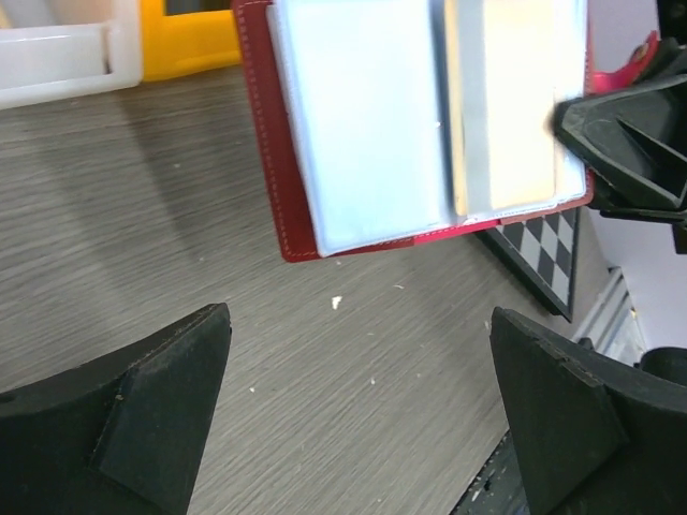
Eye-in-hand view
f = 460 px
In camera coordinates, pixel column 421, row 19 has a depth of 17.4 cm.
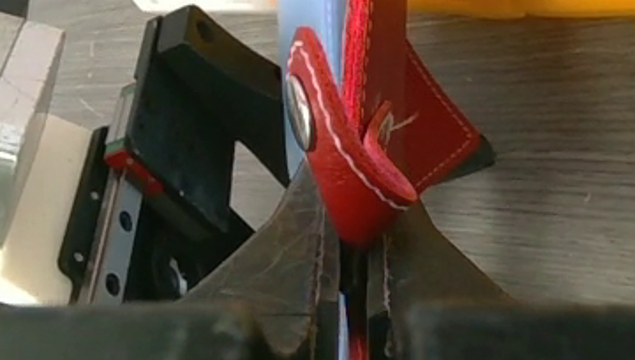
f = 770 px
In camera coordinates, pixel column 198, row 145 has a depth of 25.0 cm.
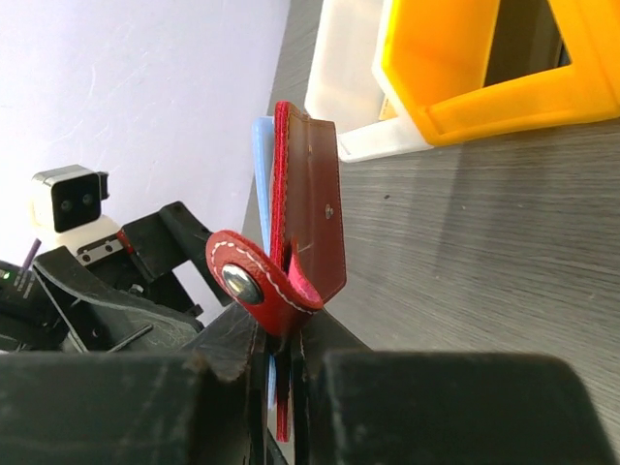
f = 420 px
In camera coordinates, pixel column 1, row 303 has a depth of 30.6 cm.
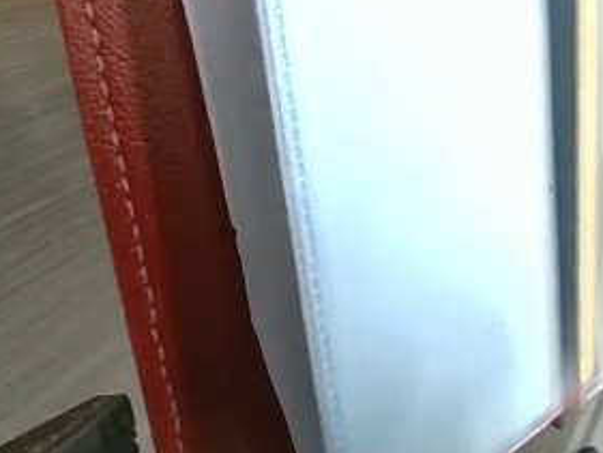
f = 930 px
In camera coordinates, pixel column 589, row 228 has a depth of 15.5 cm.
